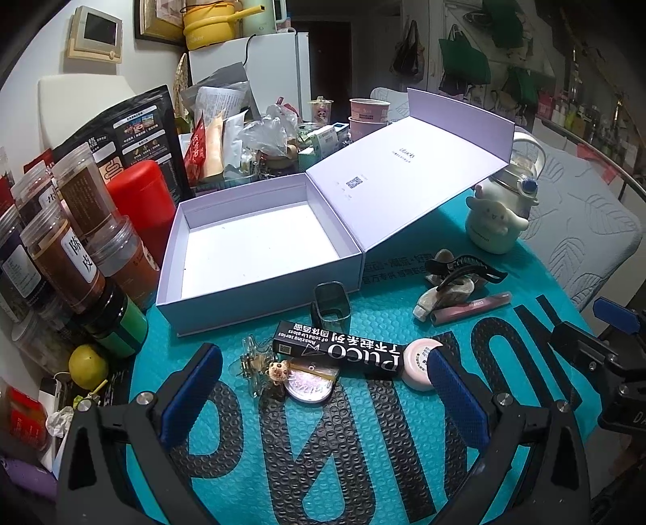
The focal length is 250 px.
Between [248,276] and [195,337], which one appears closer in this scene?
[195,337]

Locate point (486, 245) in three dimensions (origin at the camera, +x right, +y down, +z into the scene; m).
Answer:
(0.255, -0.044, 0.321)

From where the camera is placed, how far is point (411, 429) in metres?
0.176

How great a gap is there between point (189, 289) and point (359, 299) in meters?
0.217

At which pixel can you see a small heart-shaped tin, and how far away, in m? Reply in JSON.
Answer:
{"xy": [311, 386], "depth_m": 0.201}

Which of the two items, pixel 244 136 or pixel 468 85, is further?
pixel 468 85

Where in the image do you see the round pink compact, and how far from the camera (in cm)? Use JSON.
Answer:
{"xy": [420, 364], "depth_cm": 20.0}

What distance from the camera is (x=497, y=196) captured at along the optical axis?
0.882 ft

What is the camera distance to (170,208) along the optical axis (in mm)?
316

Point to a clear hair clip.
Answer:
[252, 360]

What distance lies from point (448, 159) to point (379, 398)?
28.9cm

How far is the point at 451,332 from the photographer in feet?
0.798

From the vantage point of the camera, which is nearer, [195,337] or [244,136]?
[195,337]

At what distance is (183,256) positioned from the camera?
0.327 meters

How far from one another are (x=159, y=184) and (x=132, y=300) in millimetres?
166

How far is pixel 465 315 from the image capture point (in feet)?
0.823

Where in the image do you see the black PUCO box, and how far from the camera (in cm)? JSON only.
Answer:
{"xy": [343, 347], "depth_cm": 20.8}

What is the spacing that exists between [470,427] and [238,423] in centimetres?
19.4

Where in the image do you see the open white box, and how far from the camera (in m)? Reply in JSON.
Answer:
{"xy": [259, 246], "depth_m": 0.347}

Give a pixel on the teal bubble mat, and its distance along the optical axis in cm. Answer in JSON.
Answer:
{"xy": [363, 465], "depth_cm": 15.8}

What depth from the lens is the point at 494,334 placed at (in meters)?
0.236

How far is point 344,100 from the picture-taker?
3.079 meters

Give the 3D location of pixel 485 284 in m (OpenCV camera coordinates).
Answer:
(0.212, 0.014, 0.269)
